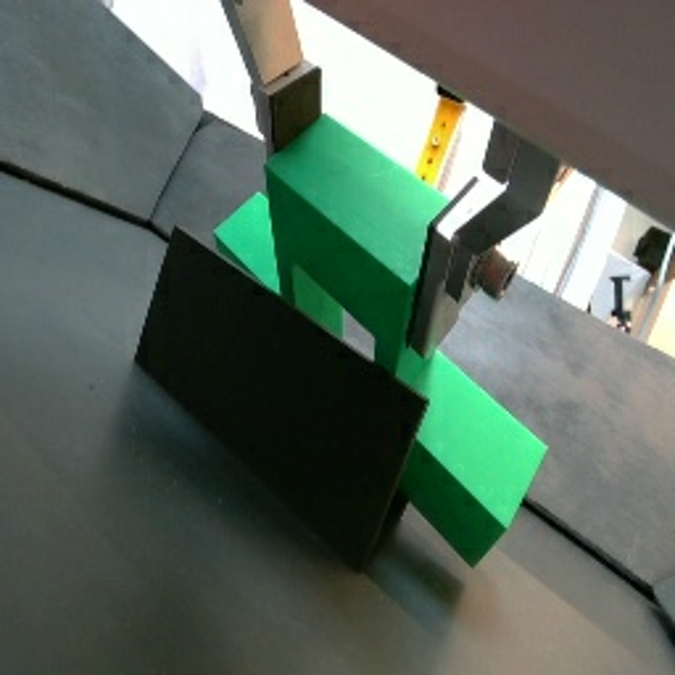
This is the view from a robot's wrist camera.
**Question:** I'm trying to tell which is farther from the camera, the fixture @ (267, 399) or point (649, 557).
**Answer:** Point (649, 557)

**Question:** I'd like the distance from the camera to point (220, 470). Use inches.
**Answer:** 5.7 in

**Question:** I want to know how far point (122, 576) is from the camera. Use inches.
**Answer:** 3.5 in

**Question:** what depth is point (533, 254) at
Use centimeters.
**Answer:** 50.9 cm

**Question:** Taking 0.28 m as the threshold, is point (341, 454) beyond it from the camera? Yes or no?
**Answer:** No

